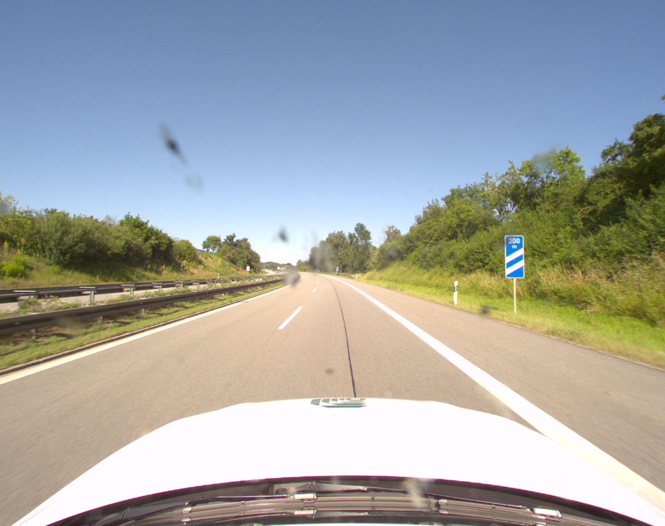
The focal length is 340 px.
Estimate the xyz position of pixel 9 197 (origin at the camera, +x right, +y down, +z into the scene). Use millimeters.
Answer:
(-26784, -5336, 28242)

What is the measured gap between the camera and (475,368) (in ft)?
16.8

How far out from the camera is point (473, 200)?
117 feet

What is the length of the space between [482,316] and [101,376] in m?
10.0

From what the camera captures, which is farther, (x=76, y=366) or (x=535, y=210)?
(x=535, y=210)

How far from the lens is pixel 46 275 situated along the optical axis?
27.6 metres

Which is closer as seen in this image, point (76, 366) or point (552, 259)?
point (76, 366)

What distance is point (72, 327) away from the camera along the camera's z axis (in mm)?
8231

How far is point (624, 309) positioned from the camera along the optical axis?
32.7ft

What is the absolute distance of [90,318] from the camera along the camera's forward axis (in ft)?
26.5

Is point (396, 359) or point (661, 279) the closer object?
point (396, 359)

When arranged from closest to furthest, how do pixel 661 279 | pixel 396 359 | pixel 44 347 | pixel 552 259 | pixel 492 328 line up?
1. pixel 396 359
2. pixel 44 347
3. pixel 492 328
4. pixel 661 279
5. pixel 552 259

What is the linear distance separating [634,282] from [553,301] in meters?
3.47

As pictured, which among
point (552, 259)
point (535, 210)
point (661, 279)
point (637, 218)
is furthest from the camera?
point (535, 210)

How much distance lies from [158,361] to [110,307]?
398 centimetres

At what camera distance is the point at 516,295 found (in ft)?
52.4

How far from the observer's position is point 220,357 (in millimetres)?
6119

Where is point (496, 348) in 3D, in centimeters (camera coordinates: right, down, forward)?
(311, 160, 635)

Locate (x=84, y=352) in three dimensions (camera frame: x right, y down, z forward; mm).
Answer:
(-5078, 1807, 6914)

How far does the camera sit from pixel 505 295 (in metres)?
16.7

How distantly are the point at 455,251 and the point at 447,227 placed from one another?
13.1 m

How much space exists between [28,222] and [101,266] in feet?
28.0

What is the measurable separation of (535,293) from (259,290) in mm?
18651
